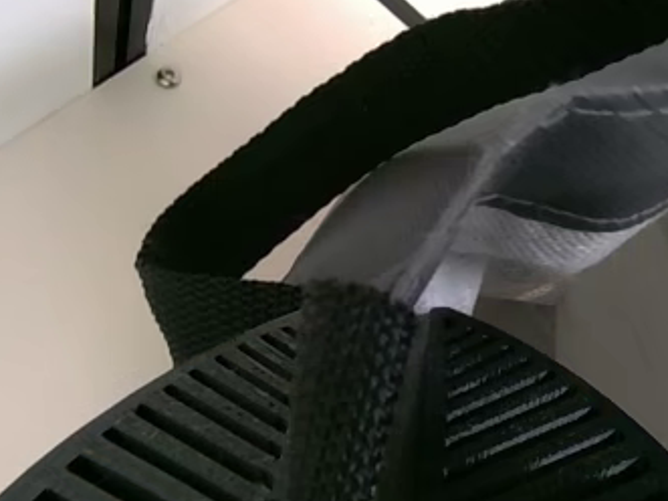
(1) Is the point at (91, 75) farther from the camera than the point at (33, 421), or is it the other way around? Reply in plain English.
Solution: Between the point at (91, 75) and the point at (33, 421), the object deeper in the scene is the point at (91, 75).
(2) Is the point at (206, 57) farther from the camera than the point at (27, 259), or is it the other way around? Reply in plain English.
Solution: Between the point at (206, 57) and the point at (27, 259), the object deeper in the scene is the point at (206, 57).
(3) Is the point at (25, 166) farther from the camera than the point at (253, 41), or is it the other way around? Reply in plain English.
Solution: Between the point at (25, 166) and the point at (253, 41), the object deeper in the scene is the point at (253, 41).
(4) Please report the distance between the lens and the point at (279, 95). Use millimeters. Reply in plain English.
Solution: Looking through the camera, the point at (279, 95) is about 487 millimetres away.
